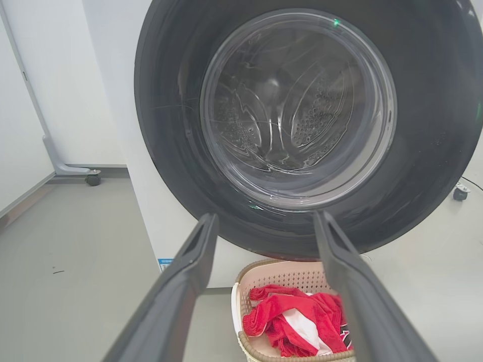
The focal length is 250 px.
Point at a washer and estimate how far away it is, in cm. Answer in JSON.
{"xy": [305, 111], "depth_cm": 43.1}
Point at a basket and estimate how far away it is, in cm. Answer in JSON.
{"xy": [296, 274], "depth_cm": 53.4}
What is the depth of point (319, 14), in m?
0.33
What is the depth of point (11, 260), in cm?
64.6
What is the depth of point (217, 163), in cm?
43.1
